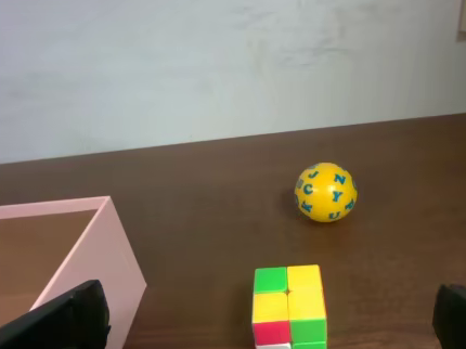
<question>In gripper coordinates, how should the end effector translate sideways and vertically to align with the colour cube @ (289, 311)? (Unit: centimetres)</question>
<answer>right by 0.9, down by 11.1</answer>
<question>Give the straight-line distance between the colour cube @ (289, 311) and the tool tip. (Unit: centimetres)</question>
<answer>15.1</answer>
